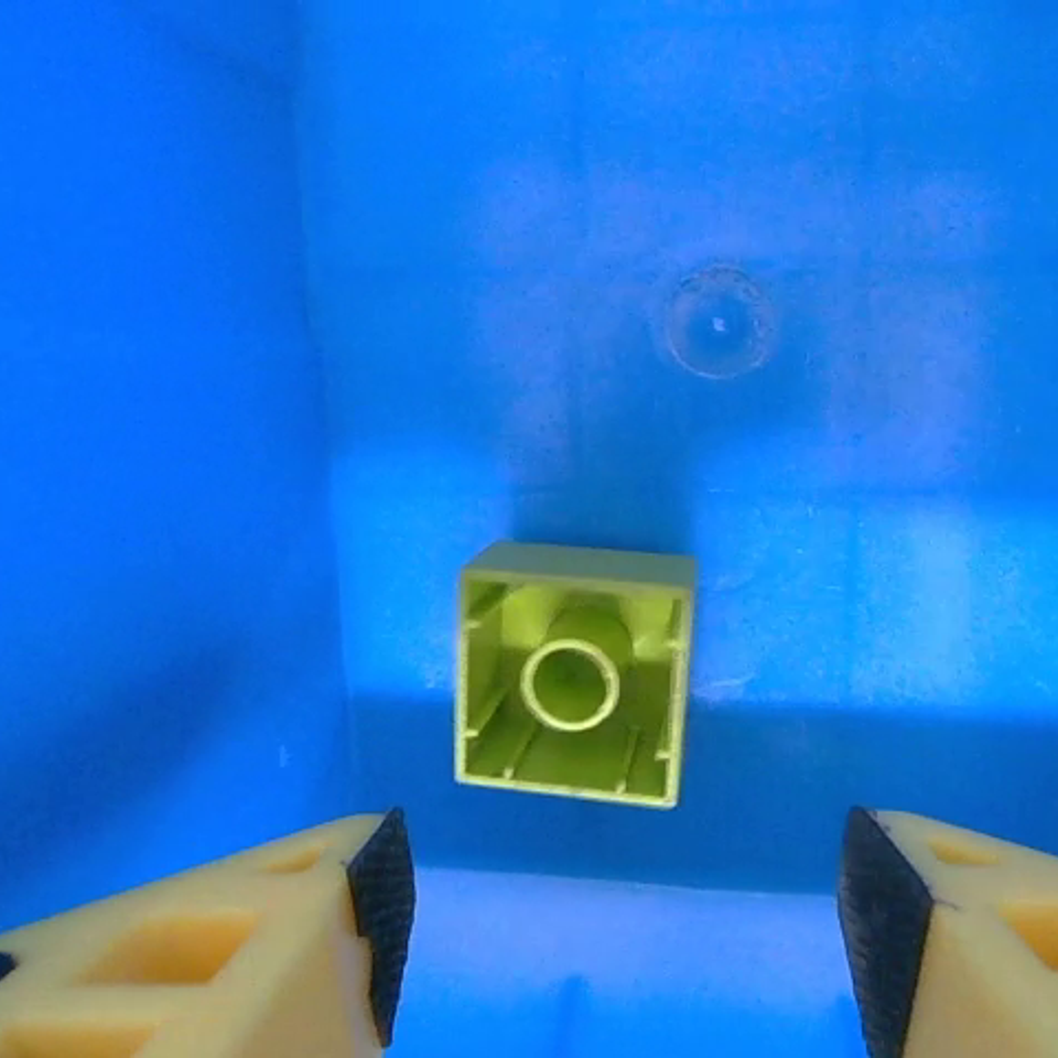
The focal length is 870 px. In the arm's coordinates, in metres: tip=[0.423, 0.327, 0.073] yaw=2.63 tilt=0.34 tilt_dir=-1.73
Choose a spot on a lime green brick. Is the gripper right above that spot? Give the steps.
Lime green brick: at (571, 633)
Spot straight below the gripper: (647, 748)
Offset right in the picture ≈ -0.011 m
Offset up in the picture ≈ 0.017 m
Picture right, in the arm's axes = (cos(yaw), sin(yaw)) = (cos(2.63), sin(2.63)) = (-0.872, 0.490)
Picture up, in the arm's axes = (-sin(yaw), cos(yaw)) = (-0.490, -0.872)
Move = offset right × picture right + offset up × picture up = -0.011 × (-0.872, 0.490) + 0.017 × (-0.490, -0.872) = (0.001, -0.020) m
Goal = tip + move = (0.423, 0.327) + (0.001, -0.020) = (0.424, 0.307) m
Length of the move = √(0.001² + (-0.020)²) = 0.02002 m
Lined up (within 0.02 m)? 0.02002 ≥ 0.02, so no
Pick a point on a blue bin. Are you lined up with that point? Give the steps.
Blue bin: at (900, 309)
Spot straight below the gripper: (647, 748)
Offset right in the picture ≈ 0.036 m
Offset up in the picture ≈ 0.061 m
Picture right, in the arm's axes = (cos(yaw), sin(yaw)) = (cos(2.63), sin(2.63)) = (-0.872, 0.490)
Picture up, in the arm's axes = (-sin(yaw), cos(yaw)) = (-0.490, -0.872)
Move = offset right × picture right + offset up × picture up = 0.036 × (-0.872, 0.490) + 0.061 × (-0.490, -0.872) = (-0.061, -0.036) m
Goal = tip + move = (0.423, 0.327) + (-0.061, -0.036) = (0.362, 0.291) m
Length of the move = √((-0.061)² + (-0.036)²) = 0.071 m
Lined up (within 0.02 m)? 0.071 ≥ 0.02, so no
